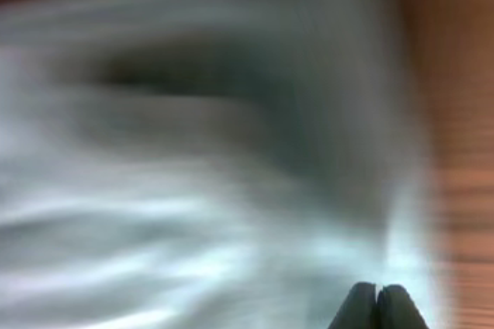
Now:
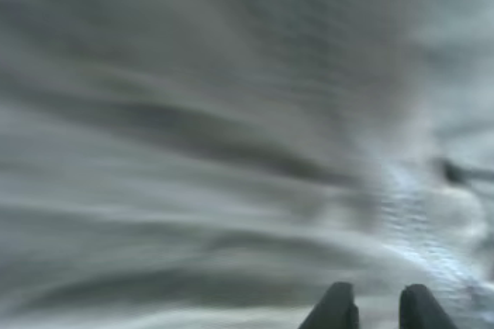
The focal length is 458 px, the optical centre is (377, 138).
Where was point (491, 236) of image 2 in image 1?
out of view
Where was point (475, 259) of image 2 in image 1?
out of view
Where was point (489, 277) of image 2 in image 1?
out of view
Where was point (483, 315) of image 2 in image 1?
out of view
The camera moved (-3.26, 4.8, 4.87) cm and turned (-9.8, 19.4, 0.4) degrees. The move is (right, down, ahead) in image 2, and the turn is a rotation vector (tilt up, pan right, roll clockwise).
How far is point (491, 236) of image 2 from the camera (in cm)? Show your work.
Same point in image 1: out of view, so can't triangulate
Depth: about 12.3 cm
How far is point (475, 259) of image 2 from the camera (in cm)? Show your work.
Same point in image 1: out of view, so can't triangulate
Depth: about 12.7 cm
